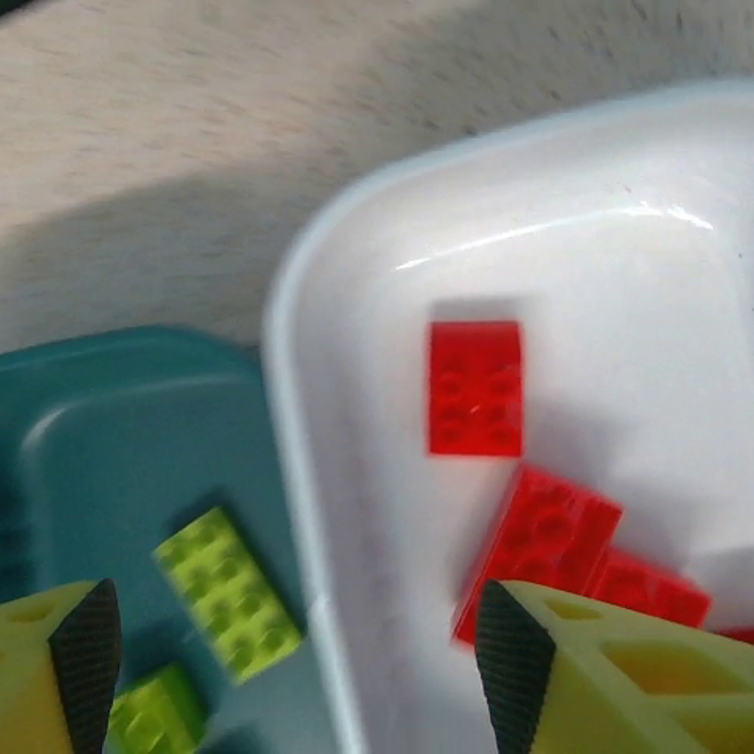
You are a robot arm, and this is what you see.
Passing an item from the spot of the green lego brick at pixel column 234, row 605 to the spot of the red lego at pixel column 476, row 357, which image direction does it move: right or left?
right

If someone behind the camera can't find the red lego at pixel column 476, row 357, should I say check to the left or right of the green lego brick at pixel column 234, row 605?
right

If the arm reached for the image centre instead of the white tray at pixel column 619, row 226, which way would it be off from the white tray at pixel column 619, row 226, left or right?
left

